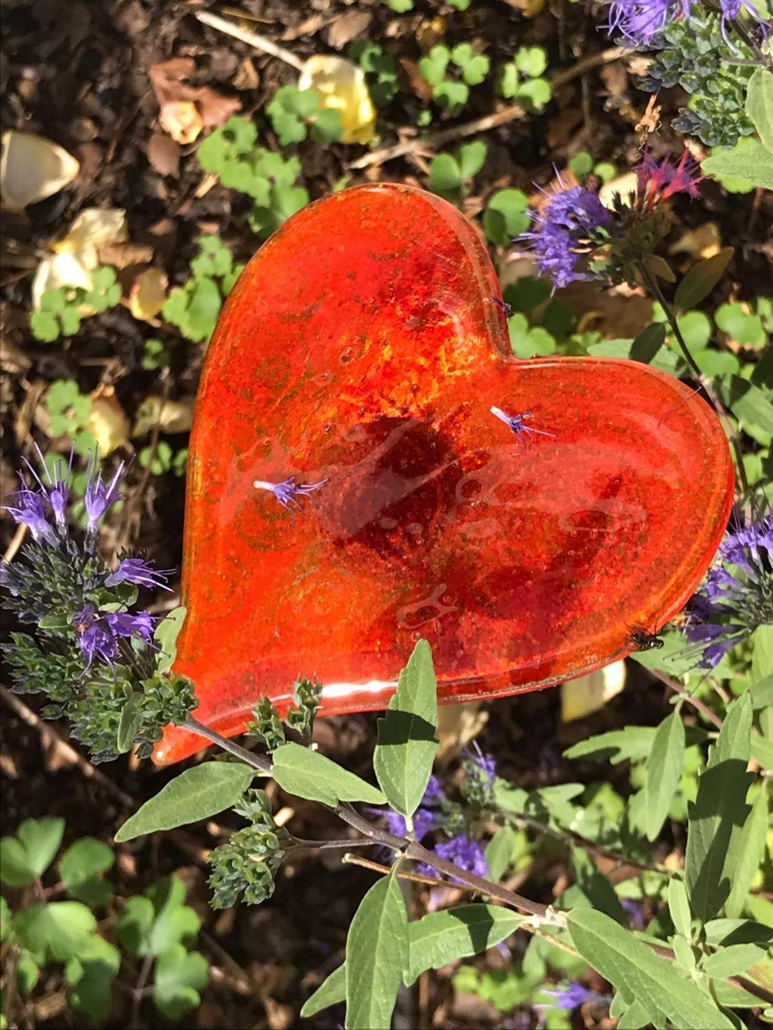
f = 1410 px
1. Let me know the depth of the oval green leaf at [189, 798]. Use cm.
23.1cm
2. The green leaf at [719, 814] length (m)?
0.042m
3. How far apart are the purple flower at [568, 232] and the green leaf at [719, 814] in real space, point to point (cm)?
12.1cm
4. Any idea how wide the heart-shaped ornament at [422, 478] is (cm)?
10.4cm
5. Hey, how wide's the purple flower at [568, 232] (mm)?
15mm
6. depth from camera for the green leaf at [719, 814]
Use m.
0.263m
